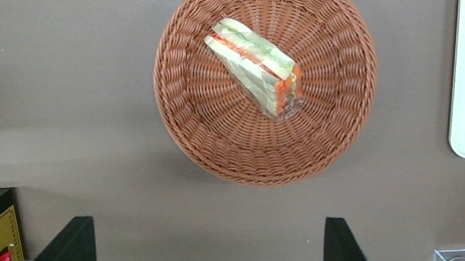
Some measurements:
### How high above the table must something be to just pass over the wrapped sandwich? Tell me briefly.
Its top is 12.6 centimetres up.

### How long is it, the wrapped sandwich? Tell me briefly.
Around 15.6 centimetres, longest side.

